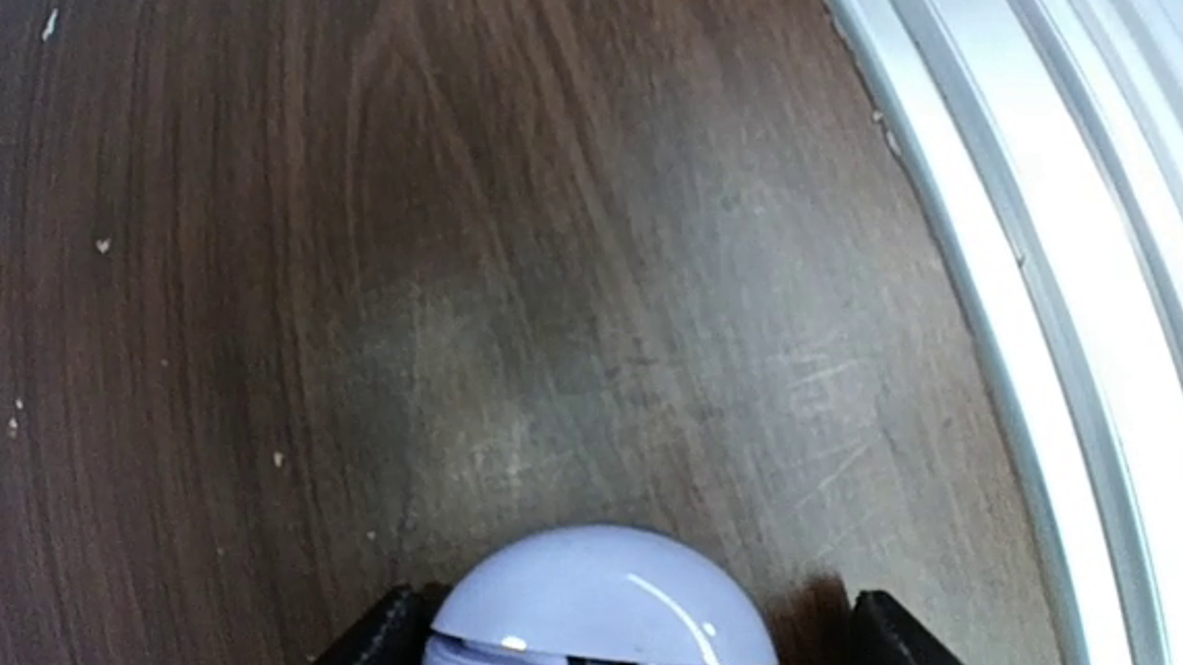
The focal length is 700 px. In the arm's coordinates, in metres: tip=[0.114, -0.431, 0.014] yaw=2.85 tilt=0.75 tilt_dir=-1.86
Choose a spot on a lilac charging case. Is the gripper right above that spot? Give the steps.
Lilac charging case: pixel (595, 632)
Spot straight below the gripper: (641, 631)
Gap right in the image ≈ -0.006 m
Gap up in the image ≈ 0.002 m
Image right, in the arm's axes = (cos(yaw), sin(yaw)) = (cos(2.85), sin(2.85)) = (-0.958, 0.287)
Image up, in the arm's axes = (-sin(yaw), cos(yaw)) = (-0.287, -0.958)
Move = gap right · image right + gap up · image up = -0.006 · (-0.958, 0.287) + 0.002 · (-0.287, -0.958) = (0.005, -0.004) m
Goal = tip + move = (0.114, -0.431) + (0.005, -0.004) = (0.119, -0.435) m
Length of the move = √(0.005² + (-0.004)²) = 0.006 m
Lined up (within 0.02 m)? 0.006 < 0.02, so yes
